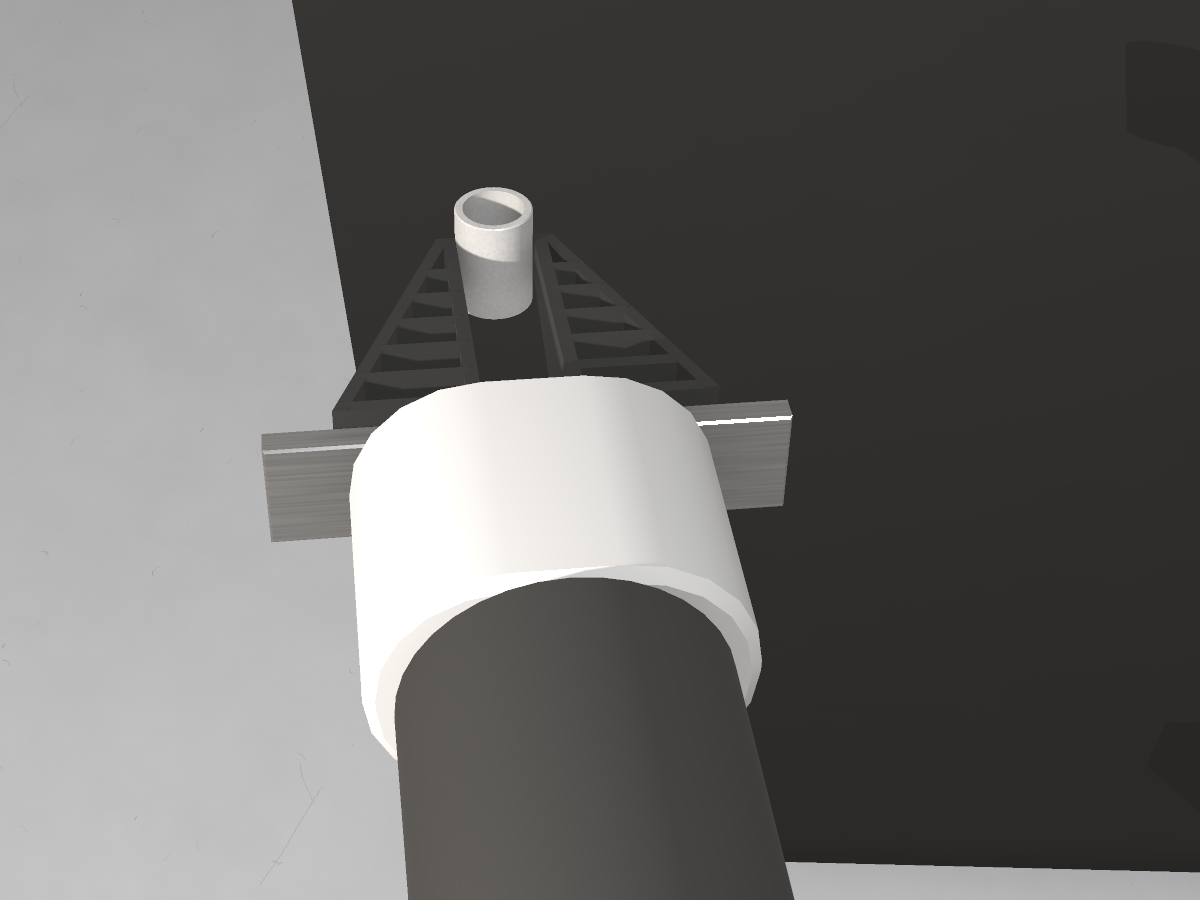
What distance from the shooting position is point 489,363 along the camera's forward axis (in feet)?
2.79

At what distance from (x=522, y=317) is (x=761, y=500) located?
41.4 cm

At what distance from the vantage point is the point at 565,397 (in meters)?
0.39

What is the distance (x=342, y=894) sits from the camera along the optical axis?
4.056ft

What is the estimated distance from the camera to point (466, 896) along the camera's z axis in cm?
30.6

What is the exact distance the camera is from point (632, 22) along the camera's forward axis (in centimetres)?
69.3

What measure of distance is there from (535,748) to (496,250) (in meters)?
0.17

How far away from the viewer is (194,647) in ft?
4.37

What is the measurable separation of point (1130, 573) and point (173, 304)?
0.77 metres

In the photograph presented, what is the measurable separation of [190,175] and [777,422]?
1.22m

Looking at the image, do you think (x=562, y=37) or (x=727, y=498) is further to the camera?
(x=562, y=37)

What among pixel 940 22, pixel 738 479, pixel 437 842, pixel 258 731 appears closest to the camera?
pixel 437 842

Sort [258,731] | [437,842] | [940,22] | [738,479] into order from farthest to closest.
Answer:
[258,731] → [940,22] → [738,479] → [437,842]

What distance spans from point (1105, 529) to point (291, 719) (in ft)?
1.87

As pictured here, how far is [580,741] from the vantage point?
12.50 inches

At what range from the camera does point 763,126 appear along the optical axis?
73.2cm

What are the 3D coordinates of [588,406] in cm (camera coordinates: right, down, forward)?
(-0.2, -0.8, 38.4)

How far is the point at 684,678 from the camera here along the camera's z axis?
1.097 feet

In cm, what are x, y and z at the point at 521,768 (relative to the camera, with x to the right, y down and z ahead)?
(-1.2, 4.8, 31.6)

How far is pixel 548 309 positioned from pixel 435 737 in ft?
0.43

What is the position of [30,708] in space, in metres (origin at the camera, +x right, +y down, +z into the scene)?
(-0.355, 0.161, 1.308)

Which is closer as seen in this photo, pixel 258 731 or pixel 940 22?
pixel 940 22
